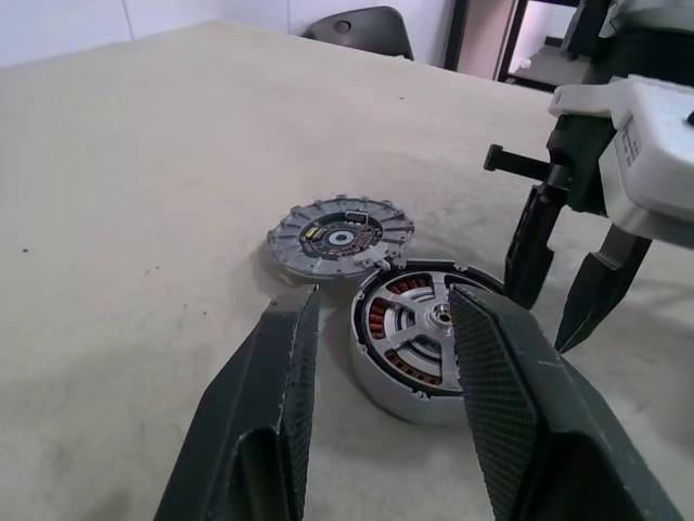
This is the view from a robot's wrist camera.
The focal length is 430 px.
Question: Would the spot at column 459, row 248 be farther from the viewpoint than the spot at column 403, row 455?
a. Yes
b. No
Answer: a

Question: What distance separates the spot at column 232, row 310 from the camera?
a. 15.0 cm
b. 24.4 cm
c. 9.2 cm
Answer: b

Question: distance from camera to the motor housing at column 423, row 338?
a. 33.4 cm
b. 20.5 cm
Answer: b

